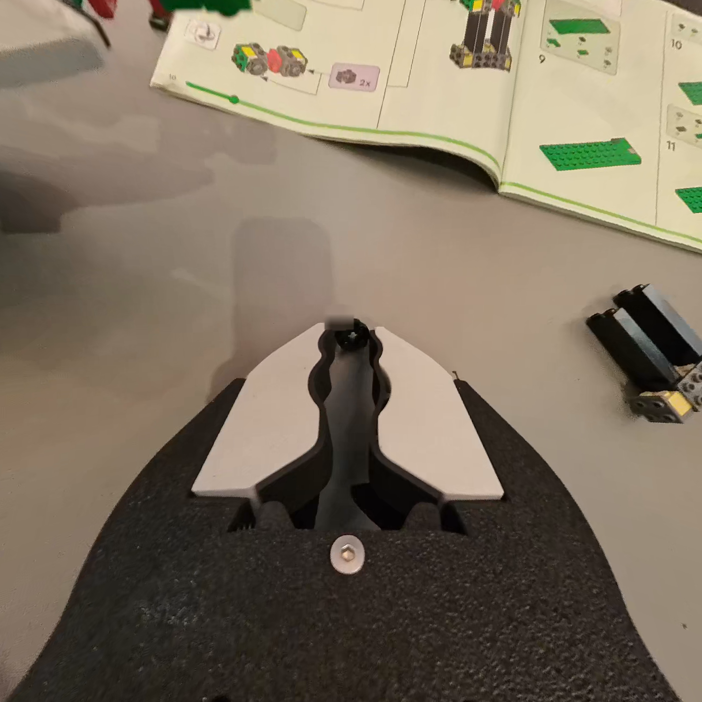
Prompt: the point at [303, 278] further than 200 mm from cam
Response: No.

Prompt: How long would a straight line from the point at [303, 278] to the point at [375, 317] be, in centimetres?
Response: 4.1 cm.

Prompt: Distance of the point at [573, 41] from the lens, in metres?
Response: 0.188 m.

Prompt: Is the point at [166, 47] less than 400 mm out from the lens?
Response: Yes.

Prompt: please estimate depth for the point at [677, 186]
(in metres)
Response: 0.186 m.

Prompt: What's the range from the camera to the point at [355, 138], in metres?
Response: 0.154 m.

